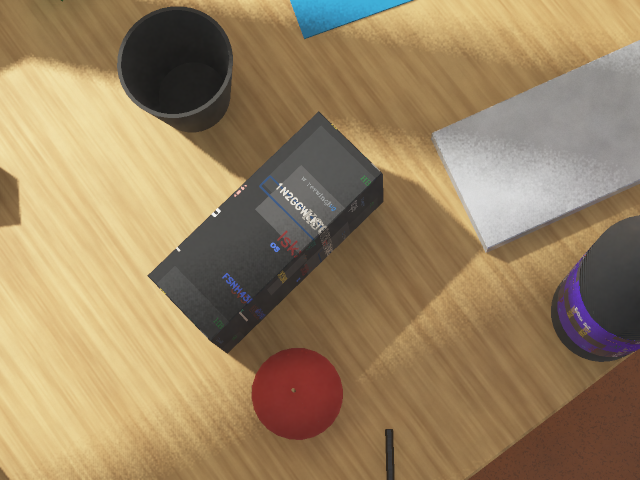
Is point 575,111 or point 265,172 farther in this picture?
point 575,111

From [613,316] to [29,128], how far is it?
50.4 centimetres

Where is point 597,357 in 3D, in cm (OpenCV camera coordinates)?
(20.7, 8.7, 93.4)

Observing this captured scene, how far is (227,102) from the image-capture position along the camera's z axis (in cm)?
99.0

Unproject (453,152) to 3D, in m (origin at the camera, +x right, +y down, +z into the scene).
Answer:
(0.104, -0.068, 0.976)

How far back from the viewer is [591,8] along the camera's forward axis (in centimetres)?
101.3

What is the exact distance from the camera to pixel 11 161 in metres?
1.017

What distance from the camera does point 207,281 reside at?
0.892 m

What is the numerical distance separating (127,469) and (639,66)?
0.506 metres

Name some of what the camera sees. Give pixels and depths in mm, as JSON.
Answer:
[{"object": "cup", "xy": [178, 67], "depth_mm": 1019}]

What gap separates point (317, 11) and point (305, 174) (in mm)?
184

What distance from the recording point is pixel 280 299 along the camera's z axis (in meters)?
0.973

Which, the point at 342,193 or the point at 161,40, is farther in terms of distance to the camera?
the point at 161,40

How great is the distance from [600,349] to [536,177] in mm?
152

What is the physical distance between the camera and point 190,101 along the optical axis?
39.89 inches

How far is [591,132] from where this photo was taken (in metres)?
0.972

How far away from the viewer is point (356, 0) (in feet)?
3.355
